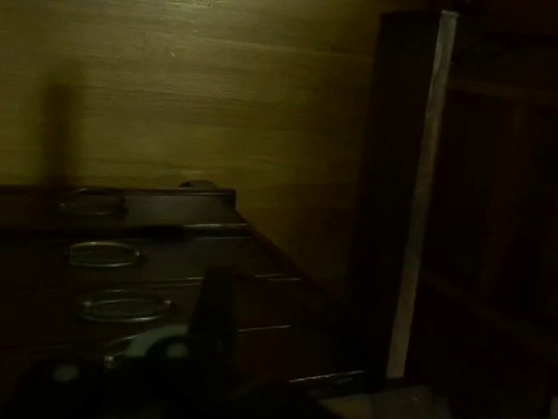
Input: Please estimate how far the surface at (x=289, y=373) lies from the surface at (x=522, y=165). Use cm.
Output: 64.8 cm
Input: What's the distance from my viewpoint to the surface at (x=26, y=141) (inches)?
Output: 44.8 in
